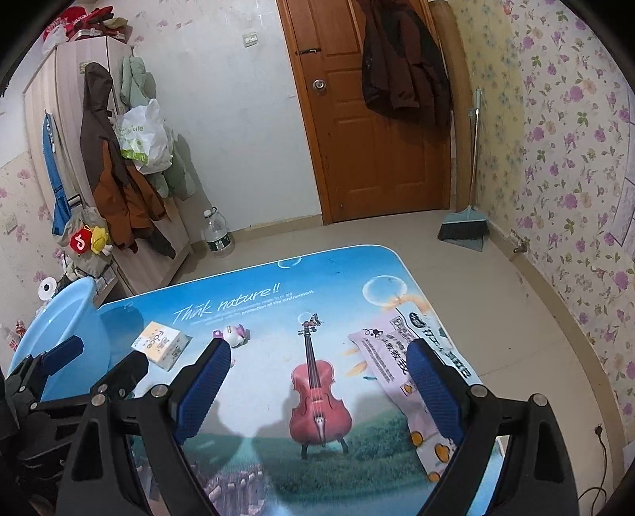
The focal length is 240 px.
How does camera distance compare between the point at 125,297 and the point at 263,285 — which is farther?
the point at 125,297

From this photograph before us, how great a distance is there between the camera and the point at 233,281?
0.33 metres

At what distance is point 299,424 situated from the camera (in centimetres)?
15.8

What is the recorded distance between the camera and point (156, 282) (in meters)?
1.20

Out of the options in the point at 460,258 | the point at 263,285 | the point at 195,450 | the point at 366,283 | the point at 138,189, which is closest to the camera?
the point at 195,450

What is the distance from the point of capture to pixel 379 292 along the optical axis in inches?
10.25

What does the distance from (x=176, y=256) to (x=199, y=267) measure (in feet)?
0.59

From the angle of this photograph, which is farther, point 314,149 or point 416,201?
point 416,201

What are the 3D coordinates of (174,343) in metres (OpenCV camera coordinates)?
(-0.158, 0.078, 0.224)

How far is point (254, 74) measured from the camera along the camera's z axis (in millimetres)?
1003

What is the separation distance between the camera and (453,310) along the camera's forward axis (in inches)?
34.51

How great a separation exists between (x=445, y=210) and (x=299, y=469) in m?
1.77

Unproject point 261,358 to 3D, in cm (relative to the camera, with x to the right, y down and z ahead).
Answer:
(-5.4, 8.2, 21.5)

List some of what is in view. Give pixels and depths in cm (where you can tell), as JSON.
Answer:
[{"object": "flat packet", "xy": [401, 353]}, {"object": "counter", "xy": [349, 278], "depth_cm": 28.9}]

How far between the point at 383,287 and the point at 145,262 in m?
1.34

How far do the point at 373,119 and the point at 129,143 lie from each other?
1.31 metres

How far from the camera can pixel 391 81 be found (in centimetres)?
88.7

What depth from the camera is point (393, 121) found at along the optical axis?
3.907 ft
